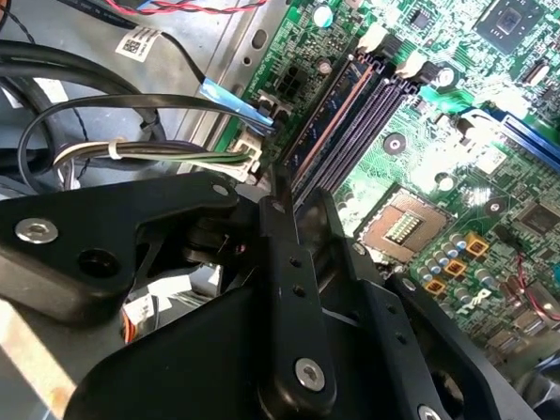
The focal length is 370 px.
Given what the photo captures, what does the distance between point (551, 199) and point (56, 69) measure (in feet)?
0.840

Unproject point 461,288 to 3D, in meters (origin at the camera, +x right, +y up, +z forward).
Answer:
(0.121, -0.052, 0.245)

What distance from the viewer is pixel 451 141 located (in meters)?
0.194

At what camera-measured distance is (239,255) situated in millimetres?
110

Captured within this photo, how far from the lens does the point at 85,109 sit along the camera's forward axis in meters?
0.196

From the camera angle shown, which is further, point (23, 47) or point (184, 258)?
point (23, 47)

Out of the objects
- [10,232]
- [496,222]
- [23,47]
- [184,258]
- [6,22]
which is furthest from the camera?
[496,222]

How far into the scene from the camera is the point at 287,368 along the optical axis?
0.061 m

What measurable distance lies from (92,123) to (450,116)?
190mm

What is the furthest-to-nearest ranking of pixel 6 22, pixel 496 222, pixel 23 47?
pixel 496 222 → pixel 6 22 → pixel 23 47

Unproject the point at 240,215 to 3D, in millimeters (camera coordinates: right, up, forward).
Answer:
(-12, -2, 114)

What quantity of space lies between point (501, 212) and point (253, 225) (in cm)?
17.3

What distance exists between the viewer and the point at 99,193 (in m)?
0.082

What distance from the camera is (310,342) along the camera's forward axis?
6.9 cm

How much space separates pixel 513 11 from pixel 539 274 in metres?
0.166

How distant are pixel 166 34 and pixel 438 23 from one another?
0.406 feet

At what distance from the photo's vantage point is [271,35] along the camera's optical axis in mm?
175

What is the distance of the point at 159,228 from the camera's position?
0.087m

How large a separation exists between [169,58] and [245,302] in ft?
0.488

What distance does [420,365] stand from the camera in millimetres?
76

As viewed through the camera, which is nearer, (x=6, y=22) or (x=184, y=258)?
(x=184, y=258)

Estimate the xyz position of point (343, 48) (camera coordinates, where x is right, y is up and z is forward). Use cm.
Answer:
(2.9, 7.5, 17.0)

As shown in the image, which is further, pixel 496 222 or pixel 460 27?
pixel 496 222
